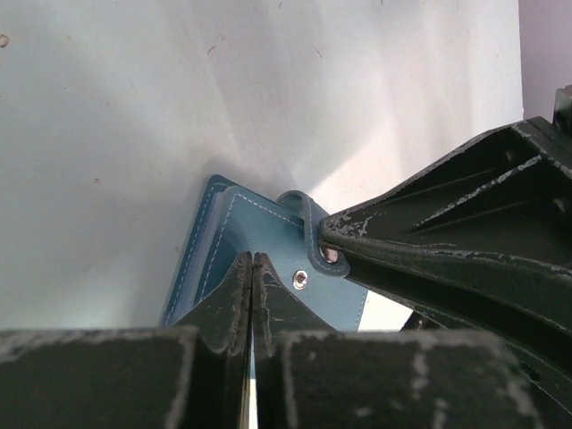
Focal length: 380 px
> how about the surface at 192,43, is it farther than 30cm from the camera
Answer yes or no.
No
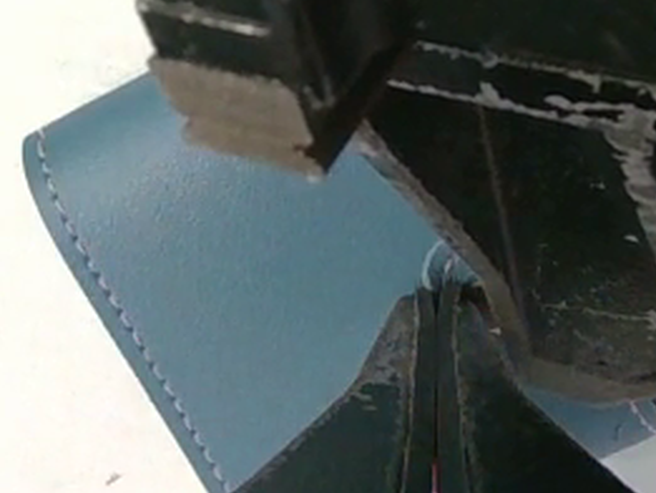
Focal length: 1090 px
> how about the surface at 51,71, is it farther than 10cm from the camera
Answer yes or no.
Yes
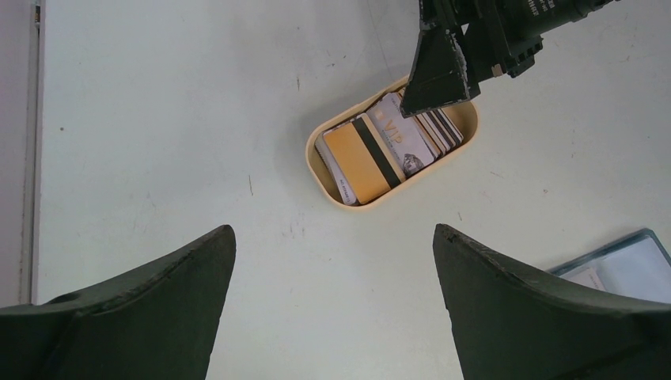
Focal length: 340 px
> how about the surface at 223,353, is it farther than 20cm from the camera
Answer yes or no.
Yes
